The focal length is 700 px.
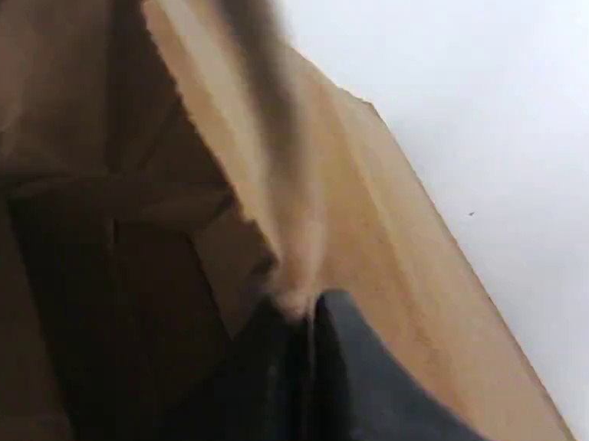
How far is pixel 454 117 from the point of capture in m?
0.358

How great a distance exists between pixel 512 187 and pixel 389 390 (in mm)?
278

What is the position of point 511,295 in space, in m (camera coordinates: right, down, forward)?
(0.104, 0.036, 0.335)

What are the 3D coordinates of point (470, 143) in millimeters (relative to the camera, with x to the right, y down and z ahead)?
(90, -39, 353)

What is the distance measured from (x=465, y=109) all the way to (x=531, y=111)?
0.033 meters

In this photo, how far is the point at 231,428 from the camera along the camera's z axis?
74 millimetres

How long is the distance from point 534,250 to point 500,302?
0.098 feet

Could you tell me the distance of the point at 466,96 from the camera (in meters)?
0.357

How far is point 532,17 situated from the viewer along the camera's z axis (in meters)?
0.347

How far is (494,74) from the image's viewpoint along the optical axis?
1.154 ft

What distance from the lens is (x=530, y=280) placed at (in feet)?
1.091

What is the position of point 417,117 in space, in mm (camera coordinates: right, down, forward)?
(65, -55, 366)

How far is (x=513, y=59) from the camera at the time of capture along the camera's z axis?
349 millimetres

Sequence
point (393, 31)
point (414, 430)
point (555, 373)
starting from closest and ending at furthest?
point (414, 430), point (555, 373), point (393, 31)

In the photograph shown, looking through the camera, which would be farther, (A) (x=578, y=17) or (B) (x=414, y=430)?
(A) (x=578, y=17)

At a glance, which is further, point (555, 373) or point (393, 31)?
point (393, 31)

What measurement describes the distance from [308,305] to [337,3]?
0.317 m

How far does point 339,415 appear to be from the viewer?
0.081 m

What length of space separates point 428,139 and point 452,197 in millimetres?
33

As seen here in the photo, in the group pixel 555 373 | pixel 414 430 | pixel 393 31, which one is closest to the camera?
pixel 414 430

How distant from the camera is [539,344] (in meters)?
0.328

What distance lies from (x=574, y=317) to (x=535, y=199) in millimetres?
57
